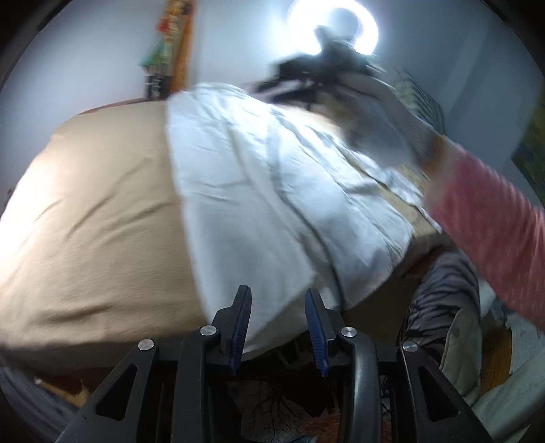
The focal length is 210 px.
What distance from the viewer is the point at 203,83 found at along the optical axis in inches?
16.33

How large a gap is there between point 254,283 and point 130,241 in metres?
0.13

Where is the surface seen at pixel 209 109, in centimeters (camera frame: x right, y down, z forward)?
(-13.7, -26.8, 37.8)

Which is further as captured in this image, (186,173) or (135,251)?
(186,173)

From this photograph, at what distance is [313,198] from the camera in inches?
10.92

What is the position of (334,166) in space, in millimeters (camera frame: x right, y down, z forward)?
(111, -125, 361)

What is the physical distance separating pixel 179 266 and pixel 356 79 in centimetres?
27.0

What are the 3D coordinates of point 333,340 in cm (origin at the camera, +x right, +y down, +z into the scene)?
(2.5, 4.4, 7.8)

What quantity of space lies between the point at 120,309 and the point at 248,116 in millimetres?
437

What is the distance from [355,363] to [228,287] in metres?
0.13

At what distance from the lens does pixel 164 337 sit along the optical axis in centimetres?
13.3

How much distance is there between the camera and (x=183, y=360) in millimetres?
56

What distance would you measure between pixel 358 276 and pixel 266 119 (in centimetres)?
38.8

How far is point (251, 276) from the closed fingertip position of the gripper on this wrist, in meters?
0.06

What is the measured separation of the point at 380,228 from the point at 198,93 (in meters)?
0.49

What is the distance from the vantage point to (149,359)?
2.12 inches

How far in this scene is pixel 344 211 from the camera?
0.920ft

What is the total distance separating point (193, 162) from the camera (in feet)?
0.82

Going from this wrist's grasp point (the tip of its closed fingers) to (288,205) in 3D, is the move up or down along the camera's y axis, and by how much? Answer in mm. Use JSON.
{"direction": "up", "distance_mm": 70}

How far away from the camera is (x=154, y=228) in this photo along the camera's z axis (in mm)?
189

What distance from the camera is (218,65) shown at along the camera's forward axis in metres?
0.45

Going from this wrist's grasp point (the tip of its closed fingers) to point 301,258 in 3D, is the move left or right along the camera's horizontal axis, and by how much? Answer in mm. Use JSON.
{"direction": "right", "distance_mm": 29}

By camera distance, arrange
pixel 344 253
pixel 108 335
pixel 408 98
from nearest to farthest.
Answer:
1. pixel 108 335
2. pixel 344 253
3. pixel 408 98

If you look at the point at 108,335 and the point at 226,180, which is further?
the point at 226,180

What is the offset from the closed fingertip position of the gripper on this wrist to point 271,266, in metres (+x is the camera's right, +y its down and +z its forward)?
(-0.002, -0.005, 0.068)

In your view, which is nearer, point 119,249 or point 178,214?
point 119,249

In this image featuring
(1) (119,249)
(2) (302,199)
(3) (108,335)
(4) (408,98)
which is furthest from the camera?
(4) (408,98)
